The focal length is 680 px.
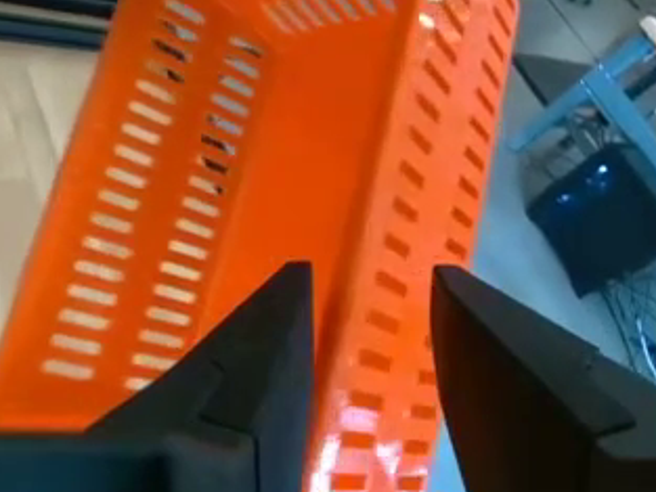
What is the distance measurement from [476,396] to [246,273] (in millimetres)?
133

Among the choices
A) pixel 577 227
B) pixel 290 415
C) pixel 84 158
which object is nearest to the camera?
pixel 290 415

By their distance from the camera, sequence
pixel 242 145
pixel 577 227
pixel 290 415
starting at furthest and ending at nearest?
pixel 577 227 > pixel 242 145 > pixel 290 415

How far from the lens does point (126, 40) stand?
18.5 centimetres

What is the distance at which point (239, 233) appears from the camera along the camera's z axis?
0.216 metres

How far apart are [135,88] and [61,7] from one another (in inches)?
23.70

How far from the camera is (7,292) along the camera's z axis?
1.679ft

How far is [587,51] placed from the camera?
5185mm

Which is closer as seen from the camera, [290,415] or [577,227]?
[290,415]

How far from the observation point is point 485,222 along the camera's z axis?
3097mm

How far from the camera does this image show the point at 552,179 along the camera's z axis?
3.806 metres

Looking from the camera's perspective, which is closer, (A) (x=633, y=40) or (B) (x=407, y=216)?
(B) (x=407, y=216)

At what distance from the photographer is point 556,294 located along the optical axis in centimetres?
315.3

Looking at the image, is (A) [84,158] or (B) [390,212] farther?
(A) [84,158]

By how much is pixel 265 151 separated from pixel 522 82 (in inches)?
175.98

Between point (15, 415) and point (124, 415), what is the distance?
4.93 inches

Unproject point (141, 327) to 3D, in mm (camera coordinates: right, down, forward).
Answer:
(-55, 24, 197)

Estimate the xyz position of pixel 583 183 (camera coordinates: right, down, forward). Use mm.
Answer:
(1260, -317, 3357)

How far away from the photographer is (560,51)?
16.211 feet

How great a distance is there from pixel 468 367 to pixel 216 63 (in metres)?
0.151

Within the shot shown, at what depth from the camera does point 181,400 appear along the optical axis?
65 millimetres

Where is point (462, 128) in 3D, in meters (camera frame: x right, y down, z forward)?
(0.035, -0.031, 0.175)

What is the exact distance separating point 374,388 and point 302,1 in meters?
0.120
